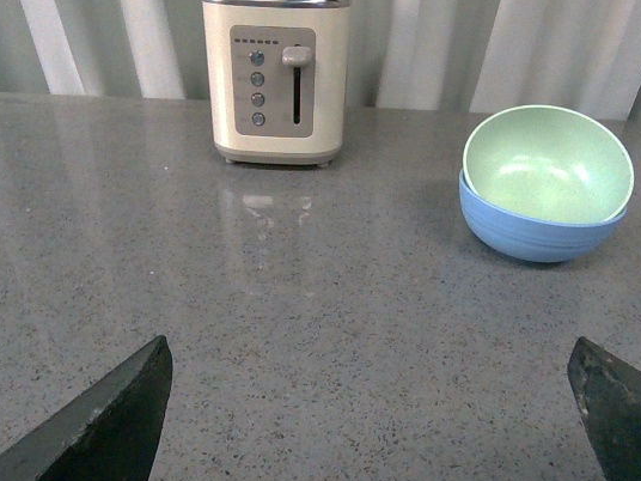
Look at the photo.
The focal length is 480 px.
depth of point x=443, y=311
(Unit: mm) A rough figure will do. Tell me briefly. Looks like 342 millimeters.
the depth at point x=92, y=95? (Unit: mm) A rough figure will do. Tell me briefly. That's 815 millimeters.
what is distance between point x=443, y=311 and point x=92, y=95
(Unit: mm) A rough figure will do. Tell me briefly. Somewhere around 734 millimeters.
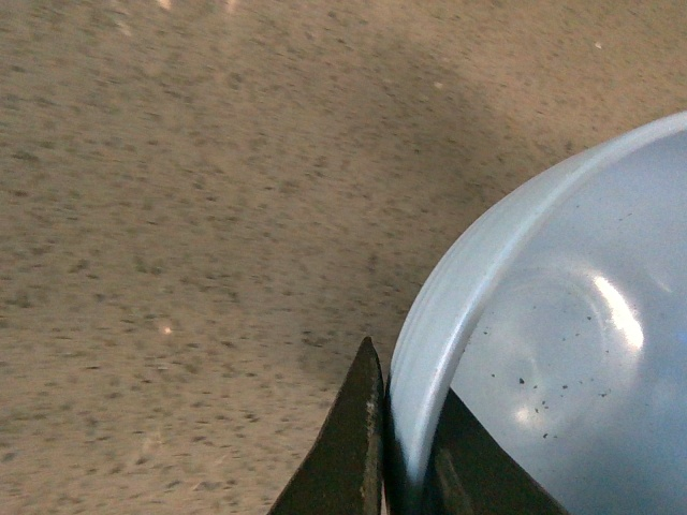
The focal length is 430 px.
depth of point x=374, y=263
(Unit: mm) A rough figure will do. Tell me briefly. Looks like 173 millimeters.
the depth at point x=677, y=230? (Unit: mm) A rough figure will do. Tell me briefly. That's 120 millimeters.
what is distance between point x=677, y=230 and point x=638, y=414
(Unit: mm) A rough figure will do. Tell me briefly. Somewhere around 63 millimeters.
